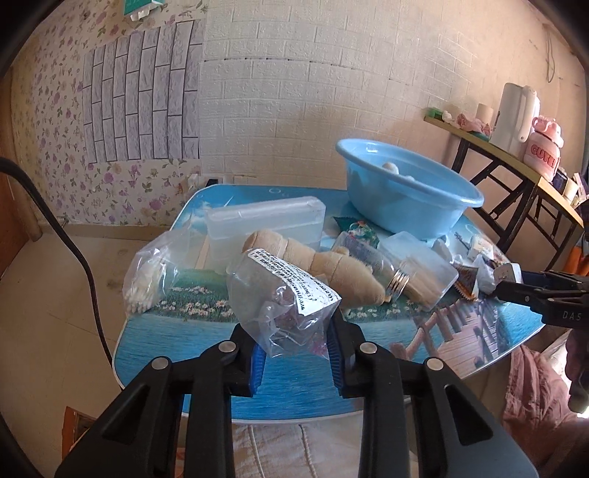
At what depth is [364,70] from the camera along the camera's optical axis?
0.600 meters

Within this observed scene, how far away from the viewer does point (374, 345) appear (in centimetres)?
7.5

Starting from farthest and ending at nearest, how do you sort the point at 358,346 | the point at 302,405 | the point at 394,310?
the point at 394,310
the point at 302,405
the point at 358,346

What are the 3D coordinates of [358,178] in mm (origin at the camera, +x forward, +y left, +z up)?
(291, -85, 92)

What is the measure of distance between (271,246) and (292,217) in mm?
49

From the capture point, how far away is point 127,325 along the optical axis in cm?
14.9

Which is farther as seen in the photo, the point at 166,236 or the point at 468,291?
the point at 468,291

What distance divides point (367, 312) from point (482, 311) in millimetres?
164

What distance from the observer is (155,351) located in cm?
13.8

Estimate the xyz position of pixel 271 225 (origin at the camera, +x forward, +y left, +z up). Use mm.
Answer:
(202, 22, 18)

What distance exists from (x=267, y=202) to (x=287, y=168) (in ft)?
2.248

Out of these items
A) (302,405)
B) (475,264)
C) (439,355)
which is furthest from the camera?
(475,264)

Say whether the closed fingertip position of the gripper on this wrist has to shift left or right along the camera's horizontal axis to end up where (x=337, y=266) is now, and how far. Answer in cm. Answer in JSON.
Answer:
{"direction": "right", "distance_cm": 3.1}

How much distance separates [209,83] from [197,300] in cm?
79.0

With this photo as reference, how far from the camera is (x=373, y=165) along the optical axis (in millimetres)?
238

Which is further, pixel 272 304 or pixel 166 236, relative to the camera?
pixel 166 236

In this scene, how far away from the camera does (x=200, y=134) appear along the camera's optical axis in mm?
732

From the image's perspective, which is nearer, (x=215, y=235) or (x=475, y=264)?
(x=215, y=235)

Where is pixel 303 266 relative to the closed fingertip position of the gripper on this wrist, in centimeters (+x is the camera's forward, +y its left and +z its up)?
(4.0, -0.6, 1.9)

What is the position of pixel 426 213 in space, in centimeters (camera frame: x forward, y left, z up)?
(25.0, -16.5, 4.0)

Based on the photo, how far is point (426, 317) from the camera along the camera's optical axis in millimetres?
192

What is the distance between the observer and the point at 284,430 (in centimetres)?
12.5

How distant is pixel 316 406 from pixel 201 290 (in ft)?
0.462

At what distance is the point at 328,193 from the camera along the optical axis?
387mm

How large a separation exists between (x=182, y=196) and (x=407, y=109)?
3.314ft

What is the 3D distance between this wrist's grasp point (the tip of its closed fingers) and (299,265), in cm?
4.4

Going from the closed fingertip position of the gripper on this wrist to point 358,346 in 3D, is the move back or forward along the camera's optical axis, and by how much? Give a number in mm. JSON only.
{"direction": "back", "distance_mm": 54}
